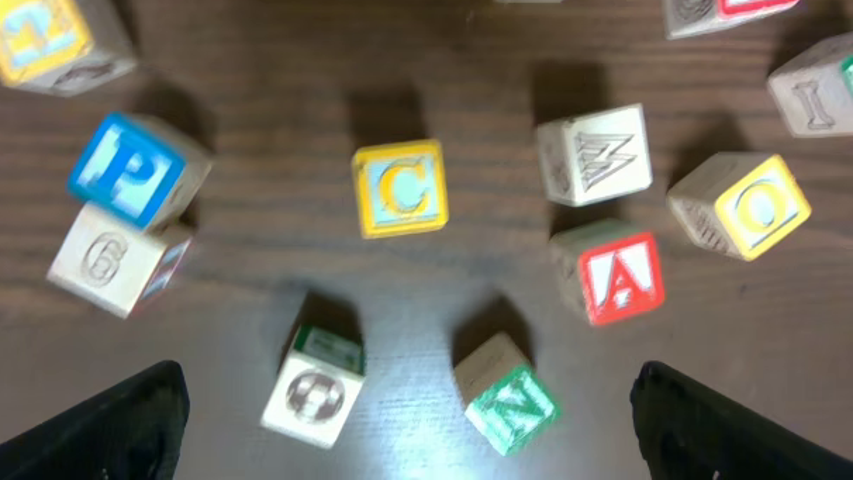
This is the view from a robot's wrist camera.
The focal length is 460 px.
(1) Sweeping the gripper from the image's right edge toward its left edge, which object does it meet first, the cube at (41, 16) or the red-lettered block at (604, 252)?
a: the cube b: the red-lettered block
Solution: b
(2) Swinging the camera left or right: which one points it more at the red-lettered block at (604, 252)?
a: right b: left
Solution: a
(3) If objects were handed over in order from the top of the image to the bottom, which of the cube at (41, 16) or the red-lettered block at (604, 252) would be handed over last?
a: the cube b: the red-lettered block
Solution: b
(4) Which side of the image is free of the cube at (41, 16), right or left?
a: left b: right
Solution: b
